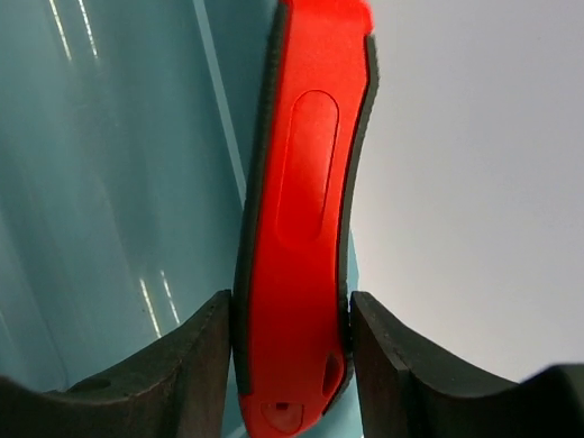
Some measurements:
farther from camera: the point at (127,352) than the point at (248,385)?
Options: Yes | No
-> Yes
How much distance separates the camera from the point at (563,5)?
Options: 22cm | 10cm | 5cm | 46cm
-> 22cm
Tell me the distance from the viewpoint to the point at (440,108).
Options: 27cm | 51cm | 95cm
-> 27cm
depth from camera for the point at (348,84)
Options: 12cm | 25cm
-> 12cm
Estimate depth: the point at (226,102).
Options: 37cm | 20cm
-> 20cm
